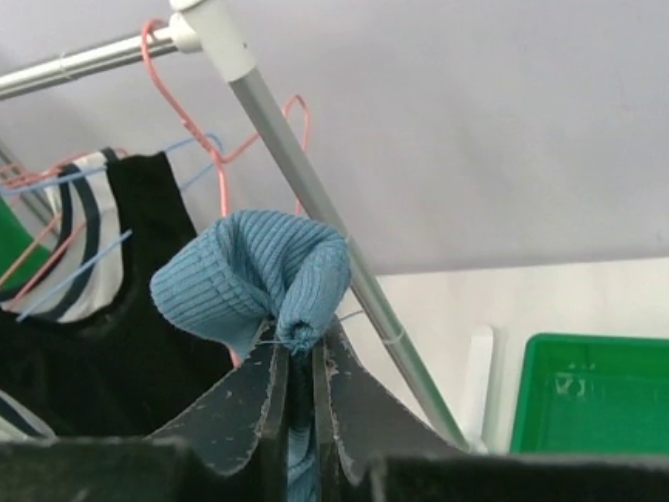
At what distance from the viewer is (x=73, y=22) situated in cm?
76.9

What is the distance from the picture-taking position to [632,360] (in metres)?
0.671

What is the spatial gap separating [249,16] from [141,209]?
270mm

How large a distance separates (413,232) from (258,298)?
770 millimetres

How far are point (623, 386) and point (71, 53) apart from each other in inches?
25.36

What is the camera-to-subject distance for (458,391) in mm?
763

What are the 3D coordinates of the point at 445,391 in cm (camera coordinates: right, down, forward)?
(14.0, 17.7, 76.9)

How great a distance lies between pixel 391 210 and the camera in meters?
0.866

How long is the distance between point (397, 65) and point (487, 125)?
0.429ft

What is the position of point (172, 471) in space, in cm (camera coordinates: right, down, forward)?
(-0.9, 1.2, 3.3)

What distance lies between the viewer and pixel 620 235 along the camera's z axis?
79.6 cm

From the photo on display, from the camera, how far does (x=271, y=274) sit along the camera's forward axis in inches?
5.03

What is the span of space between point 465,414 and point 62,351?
0.450 metres

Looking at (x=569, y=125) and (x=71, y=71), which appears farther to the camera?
(x=569, y=125)

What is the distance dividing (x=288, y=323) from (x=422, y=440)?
4.9 centimetres

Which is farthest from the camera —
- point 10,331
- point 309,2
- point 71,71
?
point 309,2

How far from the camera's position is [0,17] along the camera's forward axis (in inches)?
31.20

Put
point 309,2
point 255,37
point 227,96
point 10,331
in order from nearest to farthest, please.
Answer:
1. point 10,331
2. point 309,2
3. point 255,37
4. point 227,96

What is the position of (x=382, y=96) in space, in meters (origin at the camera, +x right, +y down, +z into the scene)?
(0.058, -0.187, 0.734)

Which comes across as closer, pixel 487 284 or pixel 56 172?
pixel 56 172

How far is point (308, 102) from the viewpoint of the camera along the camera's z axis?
30.26 inches

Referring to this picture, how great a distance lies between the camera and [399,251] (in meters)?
0.923

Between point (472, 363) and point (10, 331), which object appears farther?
point (472, 363)
